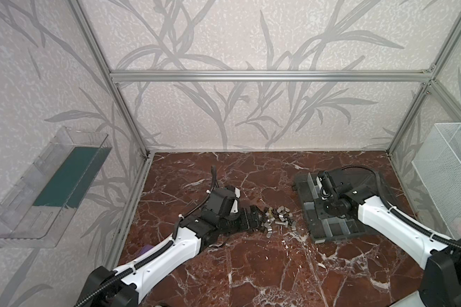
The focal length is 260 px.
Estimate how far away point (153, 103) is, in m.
1.075
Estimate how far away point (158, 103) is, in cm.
107.5
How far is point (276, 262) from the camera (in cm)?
90.0
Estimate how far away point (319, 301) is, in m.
0.817
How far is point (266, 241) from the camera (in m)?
0.949
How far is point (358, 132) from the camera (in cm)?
122.1
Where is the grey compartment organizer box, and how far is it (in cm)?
(323, 226), 98.4 cm
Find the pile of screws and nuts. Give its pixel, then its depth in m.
(281, 217), 1.001 m
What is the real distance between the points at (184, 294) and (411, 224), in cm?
68.9
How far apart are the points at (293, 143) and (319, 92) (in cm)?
28.0
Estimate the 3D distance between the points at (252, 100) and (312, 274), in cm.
70.9
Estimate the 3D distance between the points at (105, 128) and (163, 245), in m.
0.678
